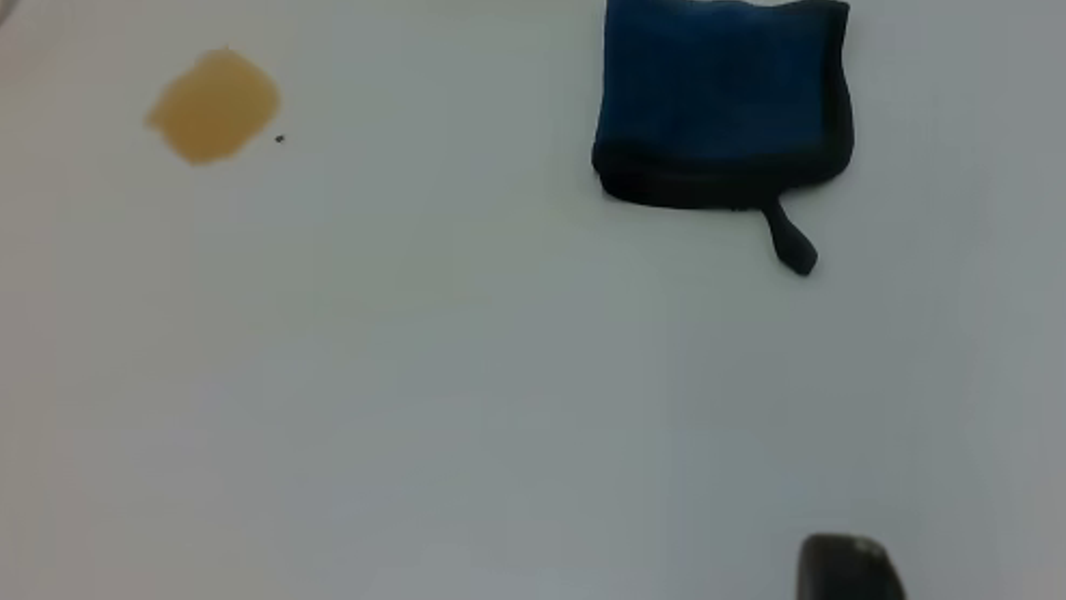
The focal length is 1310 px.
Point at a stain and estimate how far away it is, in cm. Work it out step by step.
Pixel: (223, 100)
Edges: (173, 149), (255, 67)
Span in pixels = sqrt((255 - 173)**2 + (149 - 67)**2) = 116 px
True span ~ 5.6 cm
Depth = focal length * true span / span in pixels = 1310 * 5.6 / 116 = 63.2 cm
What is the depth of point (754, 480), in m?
0.49
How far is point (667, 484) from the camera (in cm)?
48.9
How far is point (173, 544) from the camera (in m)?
0.49
